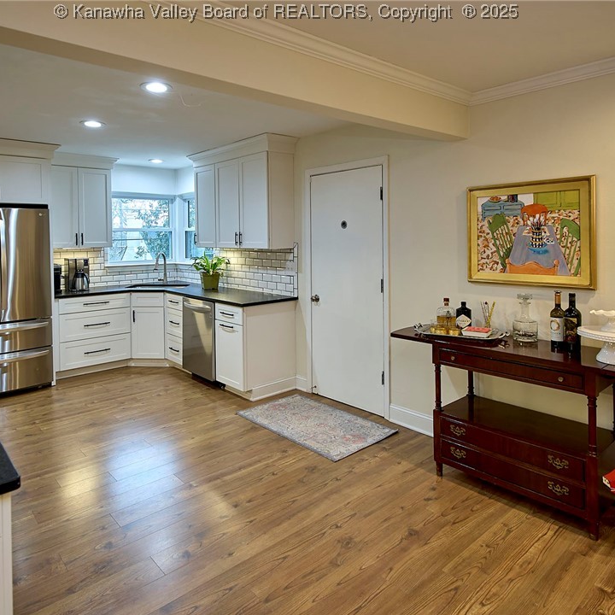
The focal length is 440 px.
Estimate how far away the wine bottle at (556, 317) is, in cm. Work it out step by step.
Endpoints: (557, 290), (556, 352)
Actual size ≈ 33.7 cm
Size in pixels = √((557 − 556)² + (352 − 290)²) = 62 px
Distance = focal length × actual size / size in pixels = 440 × 33.7 / 62 = 239.2 cm
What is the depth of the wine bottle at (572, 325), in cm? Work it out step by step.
Endpoints: (573, 292), (573, 358)
Actual size ≈ 34.7 cm
Size in pixels = 358 − 292 = 66 px
Distance = focal length × actual size / size in pixels = 440 × 34.7 / 66 = 231.3 cm
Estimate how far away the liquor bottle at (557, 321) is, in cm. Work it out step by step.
Endpoints: (557, 290), (556, 352)
Actual size ≈ 33.5 cm
Size in pixels = √((557 − 556)² + (352 − 290)²) = 62 px
Distance = focal length × actual size / size in pixels = 440 × 33.5 / 62 = 237.7 cm
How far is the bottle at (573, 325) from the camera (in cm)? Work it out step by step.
Endpoints: (572, 292), (572, 357)
Actual size ≈ 34.4 cm
Size in pixels = 357 − 292 = 65 px
Distance = focal length × actual size / size in pixels = 440 × 34.4 / 65 = 232.9 cm
